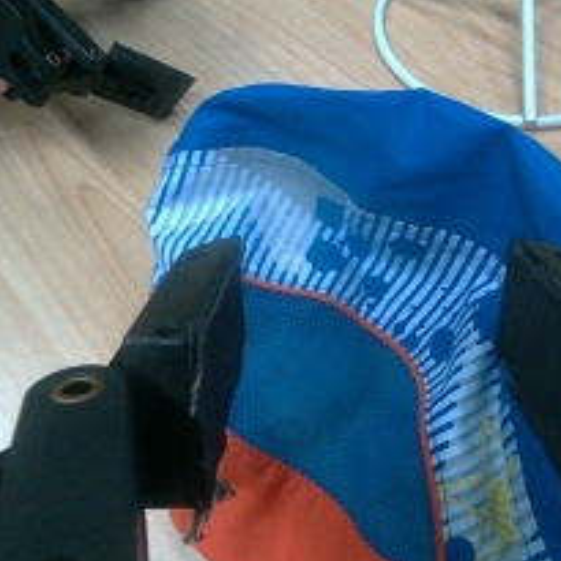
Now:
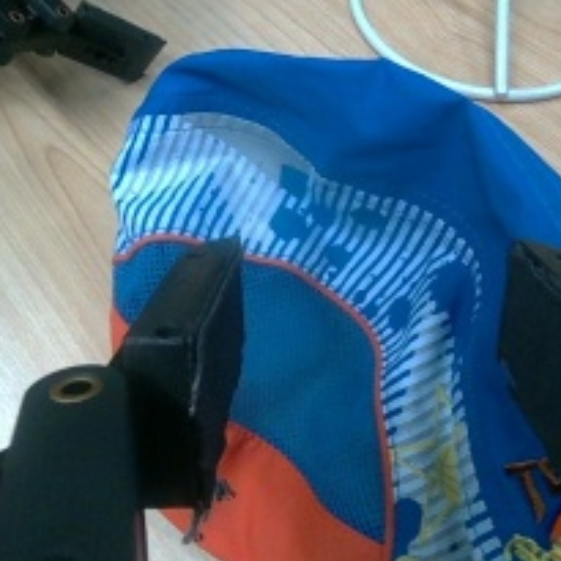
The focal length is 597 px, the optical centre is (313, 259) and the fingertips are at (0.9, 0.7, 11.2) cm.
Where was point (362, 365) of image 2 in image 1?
[405, 398]
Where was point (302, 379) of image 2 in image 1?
[343, 413]
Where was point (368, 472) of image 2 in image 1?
[415, 509]
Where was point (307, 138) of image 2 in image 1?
[344, 169]
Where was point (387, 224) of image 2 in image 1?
[426, 253]
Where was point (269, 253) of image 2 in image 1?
[306, 285]
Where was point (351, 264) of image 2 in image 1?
[390, 294]
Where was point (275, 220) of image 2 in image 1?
[311, 252]
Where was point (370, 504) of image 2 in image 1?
[419, 544]
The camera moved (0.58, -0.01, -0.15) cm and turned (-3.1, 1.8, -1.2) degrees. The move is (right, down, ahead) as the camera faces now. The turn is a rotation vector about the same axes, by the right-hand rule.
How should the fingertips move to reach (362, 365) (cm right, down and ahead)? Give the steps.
In image 1: (405, 398)
Lens distortion: small
Corrected for the turn = (405, 398) rotated by (3.1, -1.8, 1.2) degrees = (382, 365)
Disparity in x = 382 - 362 = 20 px
Pixels from centre = 382 - 313 = 69 px
Depth = (focal length * move right - pixels from centre * move ahead) / disparity = (597 * 0.58 - 69 * (-0.15)) / 20 = (346.26 - (-10.35)) / 20 = 356.61 / 20 = 17.8 cm
Right of the camera = (x - centre x) * depth / focal length = (362 - 313) * 17.8 / 597 = 1.5 cm
Down from the camera = (y - centre y) * depth / focal length = (365 - 259) * 17.8 / 597 = 3.2 cm
From the fingertips = (right, down, depth) - fingertips = (1.5, 3.2, 17.8) - (0.9, 0.7, 11.2) = (0.6, 2.5, 6.6) cm
Would the fingertips close on that exact spot? no
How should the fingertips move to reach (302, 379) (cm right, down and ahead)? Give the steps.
In image 1: (343, 413)
Lens distortion: small
Corrected for the turn = (343, 413) rotated by (3.1, -1.8, 1.2) degrees = (321, 379)
Disparity in x = 321 - 302 = 19 px
Pixels from centre = 321 - 313 = 8 px
Depth = (focal length * move right - pixels from centre * move ahead) / disparity = (597 * 0.58 - 8 * (-0.15)) / 19 = (346.26 - (-1.2)) / 19 = 347.46 / 19 = 18.3 cm
Right of the camera = (x - centre x) * depth / focal length = (302 - 313) * 18.3 / 597 = -0.3 cm
Down from the camera = (y - centre y) * depth / focal length = (379 - 259) * 18.3 / 597 = 3.7 cm
From the fingertips = (right, down, depth) - fingertips = (-0.3, 3.7, 18.3) - (0.9, 0.7, 11.2) = (-1.2, 3.0, 7.1) cm
Would the fingertips close on that exact spot? no
